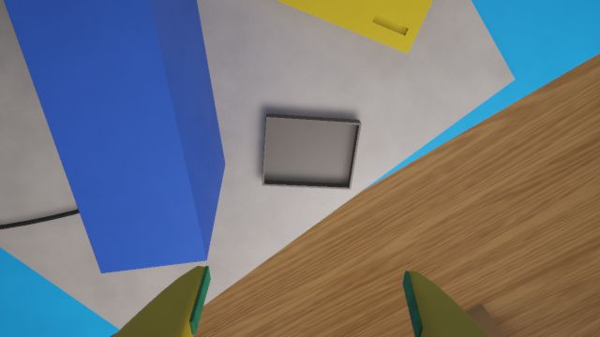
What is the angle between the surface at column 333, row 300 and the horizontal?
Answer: About 0 deg
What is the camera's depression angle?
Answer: About 65 deg
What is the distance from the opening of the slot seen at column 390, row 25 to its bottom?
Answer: About 0.3 centimeters
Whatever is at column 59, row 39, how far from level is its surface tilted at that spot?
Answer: About 0 deg
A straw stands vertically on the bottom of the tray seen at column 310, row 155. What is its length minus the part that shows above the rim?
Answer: About 0.8 centimeters
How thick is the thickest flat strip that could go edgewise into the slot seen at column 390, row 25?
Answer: About 0.6 centimeters
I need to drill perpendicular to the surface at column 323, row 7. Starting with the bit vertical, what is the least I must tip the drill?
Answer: About 0 deg
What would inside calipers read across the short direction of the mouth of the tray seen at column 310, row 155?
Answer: About 5.8 centimeters
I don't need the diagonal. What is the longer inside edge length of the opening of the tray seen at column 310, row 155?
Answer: About 7.5 centimeters
